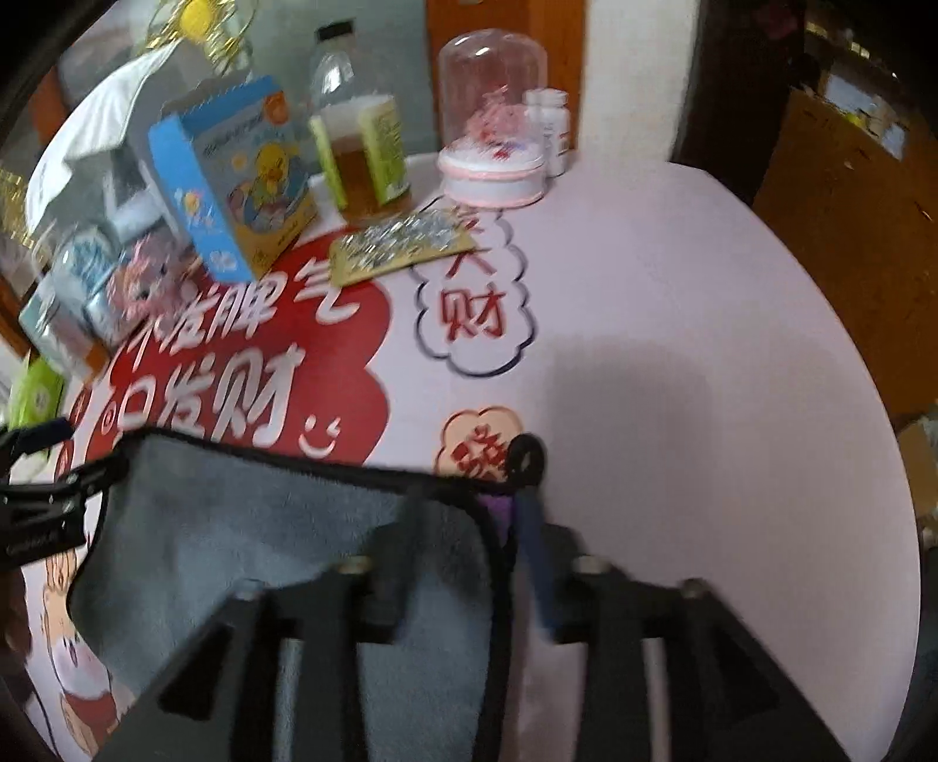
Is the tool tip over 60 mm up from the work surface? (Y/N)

N.

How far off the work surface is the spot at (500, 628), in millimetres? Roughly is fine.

23 mm.

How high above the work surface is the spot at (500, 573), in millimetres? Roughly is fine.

24 mm.

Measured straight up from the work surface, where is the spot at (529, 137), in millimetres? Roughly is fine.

62 mm.

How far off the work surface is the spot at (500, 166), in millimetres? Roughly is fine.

42 mm.

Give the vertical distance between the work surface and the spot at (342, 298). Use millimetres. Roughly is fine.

0 mm.

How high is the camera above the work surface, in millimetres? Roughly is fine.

171 mm.

